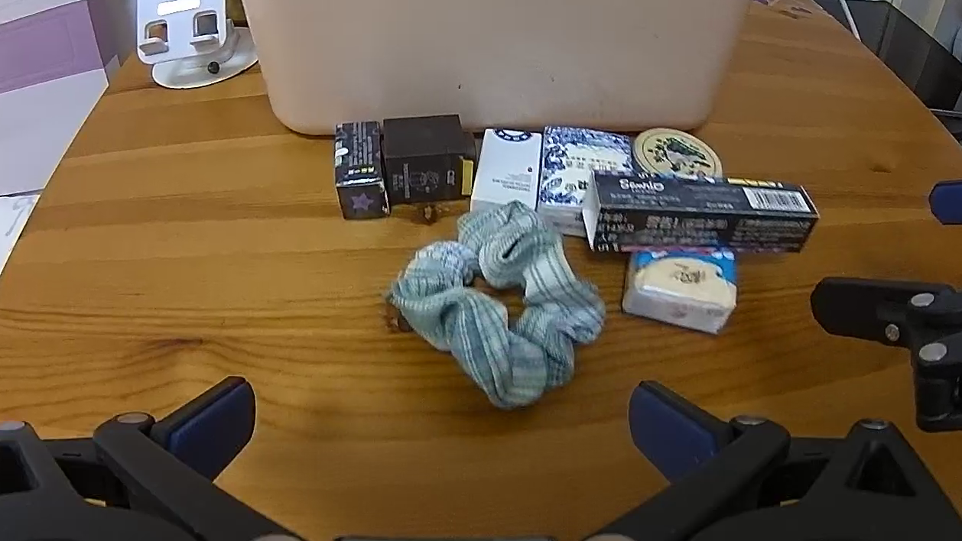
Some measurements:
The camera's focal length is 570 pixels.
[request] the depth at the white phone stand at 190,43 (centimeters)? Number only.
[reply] 34
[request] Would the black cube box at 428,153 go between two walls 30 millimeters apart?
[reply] No.
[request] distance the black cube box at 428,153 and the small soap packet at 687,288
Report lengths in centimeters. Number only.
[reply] 13
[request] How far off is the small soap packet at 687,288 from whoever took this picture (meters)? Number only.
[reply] 0.23
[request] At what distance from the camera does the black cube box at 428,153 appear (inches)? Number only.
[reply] 11
